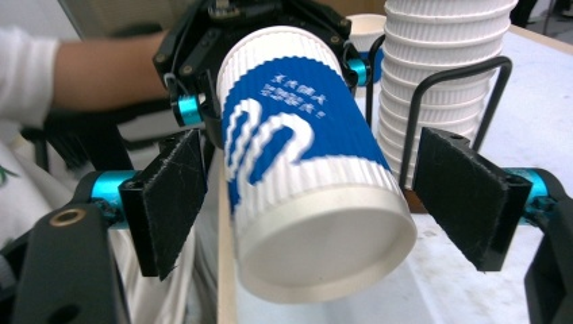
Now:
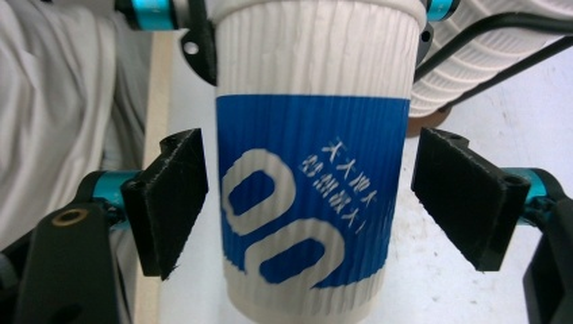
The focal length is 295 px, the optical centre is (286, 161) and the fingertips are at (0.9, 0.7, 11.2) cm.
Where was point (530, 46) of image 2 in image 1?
[477, 91]
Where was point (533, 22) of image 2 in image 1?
[453, 73]
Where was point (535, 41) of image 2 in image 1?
[476, 85]
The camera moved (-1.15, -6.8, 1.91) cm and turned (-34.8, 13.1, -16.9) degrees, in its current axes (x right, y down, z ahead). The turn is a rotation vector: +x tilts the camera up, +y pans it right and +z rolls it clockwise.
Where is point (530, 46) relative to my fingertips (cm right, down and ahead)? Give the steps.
Match in image 1: (477, 91)
Lens distortion: small
With the camera's turn undone = (477, 91) rotated by (34.8, -13.1, 16.9) degrees = (477, -58)
Parallax in y = -58 - 46 = -104 px
Pixels from centre = -58 - 161 = -219 px
Depth = (focal length * move down - pixels from centre * move ahead) / parallax = (295 * (-6.8) - (-219) * 1.91) / (-104) = (-2006 - (-418.29)) / (-104) = -1587.71 / (-104) = 15.3 cm
Right of the camera = (x - centre x) * depth / focal length = (530 - 286) * 15.3 / 295 = 12.7 cm
Down from the camera = (y - centre y) * depth / focal length = (46 - 161) * 15.3 / 295 = -6.0 cm
Offset = (right, down, depth) - fingertips = (12.7, -6.0, 15.3) - (0.9, 0.7, 11.2) = (11.8, -6.7, 4.1) cm
Is that point where the fingertips would close? no
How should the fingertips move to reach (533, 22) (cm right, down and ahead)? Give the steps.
Match in image 1: (453, 73)
Lens distortion: small
With the camera's turn undone = (453, 73) rotated by (34.8, -13.1, 16.9) degrees = (470, -97)
Parallax in y = -97 - 22 = -119 px
Pixels from centre = -97 - 161 = -258 px
Depth = (focal length * move down - pixels from centre * move ahead) / parallax = (295 * (-6.8) - (-258) * 1.91) / (-119) = (-2006 - (-492.78)) / (-119) = -1513.22 / (-119) = 12.7 cm
Right of the camera = (x - centre x) * depth / focal length = (533 - 286) * 12.7 / 295 = 10.6 cm
Down from the camera = (y - centre y) * depth / focal length = (22 - 161) * 12.7 / 295 = -6.0 cm
Offset = (right, down, depth) - fingertips = (10.6, -6.0, 12.7) - (0.9, 0.7, 11.2) = (9.7, -6.7, 1.5) cm
Is that point where the fingertips would close? no
